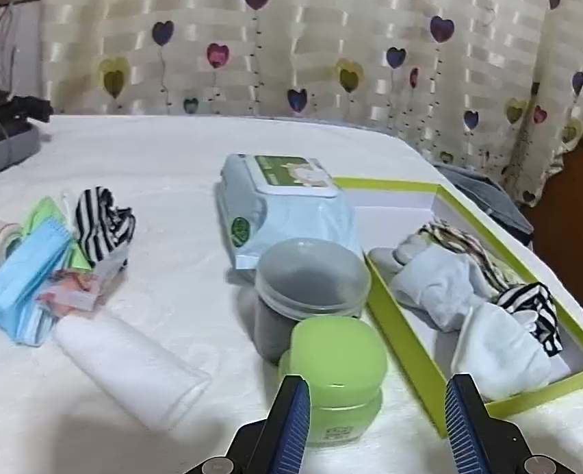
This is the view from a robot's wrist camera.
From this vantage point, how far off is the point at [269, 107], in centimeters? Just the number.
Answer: 83.0
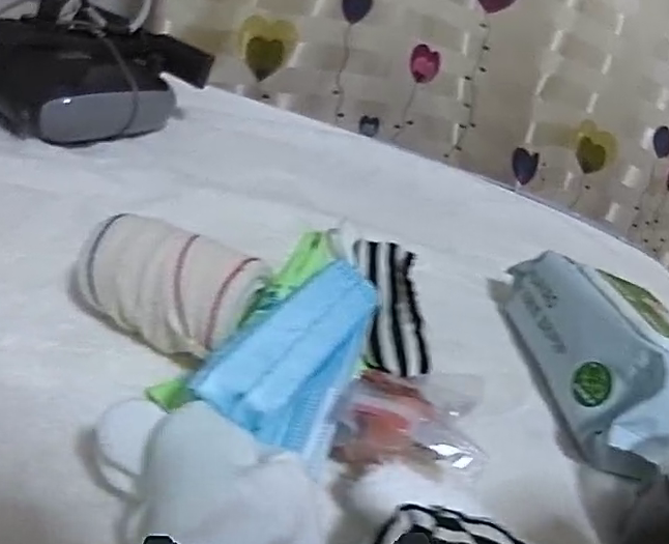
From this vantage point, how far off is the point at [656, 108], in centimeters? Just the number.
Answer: 78.8
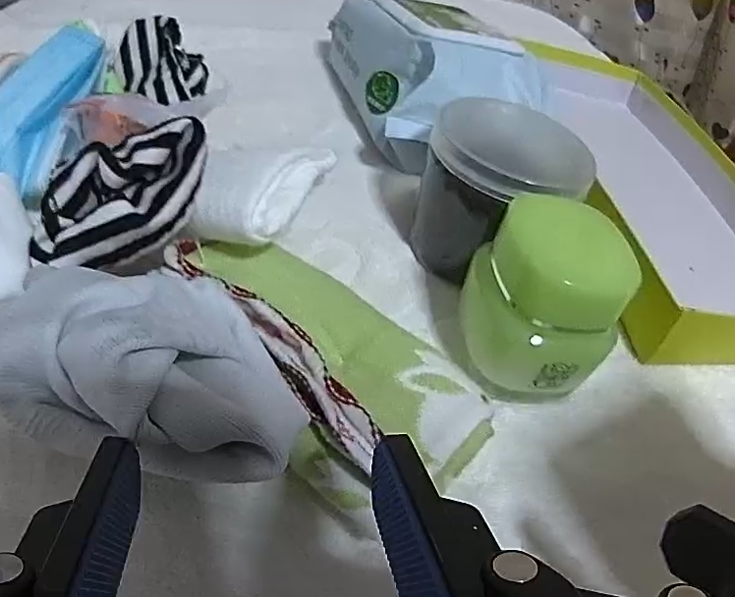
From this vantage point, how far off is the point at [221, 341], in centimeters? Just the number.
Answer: 13.6
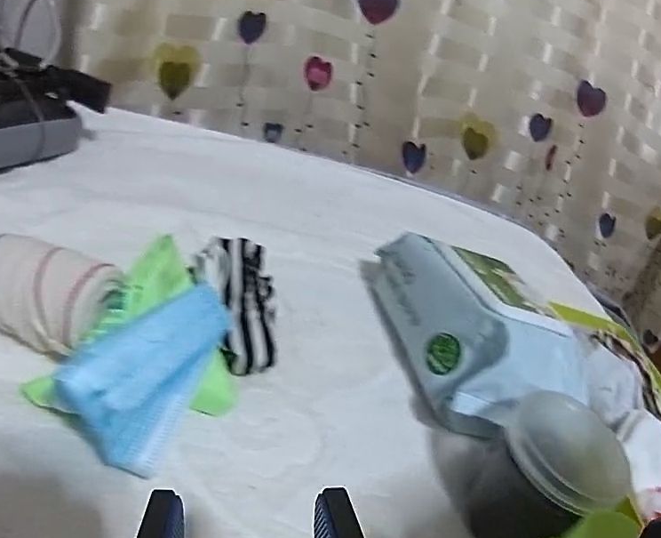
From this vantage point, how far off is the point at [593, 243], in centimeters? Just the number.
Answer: 97.9
